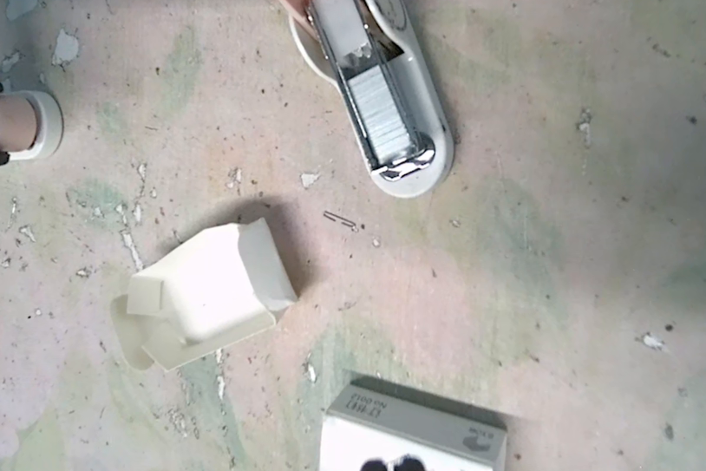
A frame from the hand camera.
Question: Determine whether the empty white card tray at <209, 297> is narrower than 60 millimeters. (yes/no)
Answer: yes

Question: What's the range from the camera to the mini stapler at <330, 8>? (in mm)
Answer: 172 millimeters

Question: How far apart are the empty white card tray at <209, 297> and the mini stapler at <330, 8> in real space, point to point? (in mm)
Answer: 111 millimeters

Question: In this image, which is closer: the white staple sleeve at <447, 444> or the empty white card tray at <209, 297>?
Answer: the white staple sleeve

